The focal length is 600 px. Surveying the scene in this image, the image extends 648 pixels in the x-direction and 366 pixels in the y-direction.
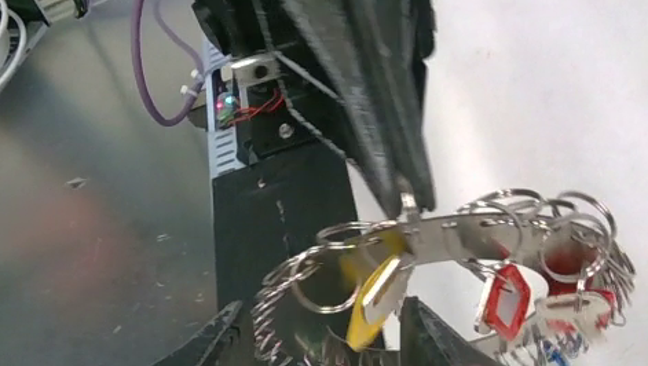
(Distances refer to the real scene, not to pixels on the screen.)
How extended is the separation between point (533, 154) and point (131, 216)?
364 millimetres

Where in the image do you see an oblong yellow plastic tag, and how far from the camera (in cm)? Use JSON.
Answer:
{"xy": [379, 293], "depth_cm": 17.7}

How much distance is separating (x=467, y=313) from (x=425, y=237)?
252 millimetres

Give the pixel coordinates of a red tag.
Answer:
[505, 300]

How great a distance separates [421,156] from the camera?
6.76 inches

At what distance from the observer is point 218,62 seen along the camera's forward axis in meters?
0.651

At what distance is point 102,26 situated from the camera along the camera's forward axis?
765mm

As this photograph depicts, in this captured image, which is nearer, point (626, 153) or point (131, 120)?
point (626, 153)

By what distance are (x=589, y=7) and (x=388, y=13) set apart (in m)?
0.428

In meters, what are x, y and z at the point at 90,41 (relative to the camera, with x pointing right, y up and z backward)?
(-0.289, 0.173, -0.756)

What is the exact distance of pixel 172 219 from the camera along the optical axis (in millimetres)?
546

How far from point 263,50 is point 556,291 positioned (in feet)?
0.433

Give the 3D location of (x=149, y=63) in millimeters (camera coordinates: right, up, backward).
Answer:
(-198, 133, -691)

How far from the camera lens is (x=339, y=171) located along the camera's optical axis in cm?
51.5

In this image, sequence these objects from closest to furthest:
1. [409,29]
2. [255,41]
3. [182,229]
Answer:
[409,29]
[255,41]
[182,229]

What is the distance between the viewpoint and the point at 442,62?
1.800 feet

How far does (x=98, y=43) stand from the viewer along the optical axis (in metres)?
0.747

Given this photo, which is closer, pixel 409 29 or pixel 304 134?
pixel 409 29

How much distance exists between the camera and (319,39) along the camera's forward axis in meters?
0.174
